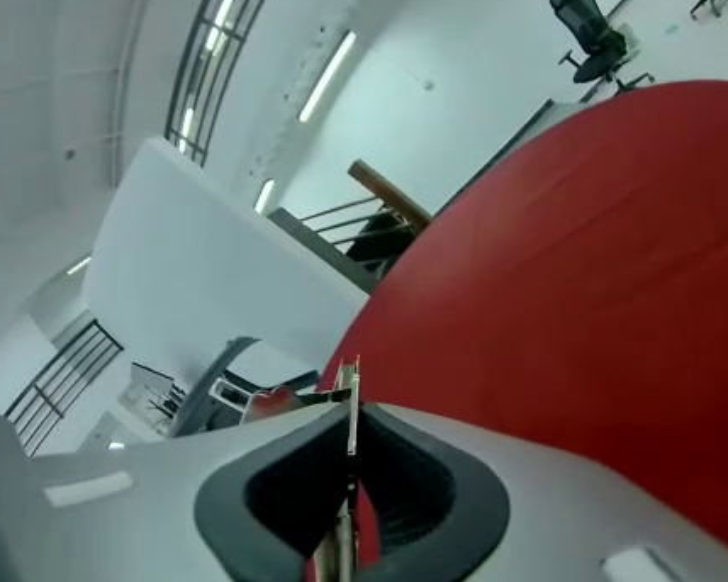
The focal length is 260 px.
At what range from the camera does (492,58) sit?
7.027ft

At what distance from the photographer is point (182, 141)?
2671 mm

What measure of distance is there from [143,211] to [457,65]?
3416mm

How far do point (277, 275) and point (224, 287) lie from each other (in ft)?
1.307

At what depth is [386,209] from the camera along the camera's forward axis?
8.039ft

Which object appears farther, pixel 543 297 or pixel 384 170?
pixel 384 170

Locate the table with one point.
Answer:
(667,296)

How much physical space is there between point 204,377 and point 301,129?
11.454ft

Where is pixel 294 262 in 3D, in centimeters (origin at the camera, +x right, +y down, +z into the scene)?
(-30.5, -12.6, 109.7)

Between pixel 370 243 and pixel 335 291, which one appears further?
pixel 370 243

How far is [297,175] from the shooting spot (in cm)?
361.2

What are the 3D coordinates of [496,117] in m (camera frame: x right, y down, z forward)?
(1.612, -2.089, 2.544)

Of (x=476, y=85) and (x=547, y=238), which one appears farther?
(x=476, y=85)

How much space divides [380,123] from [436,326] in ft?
11.049

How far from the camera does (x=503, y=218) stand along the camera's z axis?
0.427 meters

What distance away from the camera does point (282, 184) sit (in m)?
3.753

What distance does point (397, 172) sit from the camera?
3.254 meters

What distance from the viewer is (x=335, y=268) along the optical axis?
1207mm
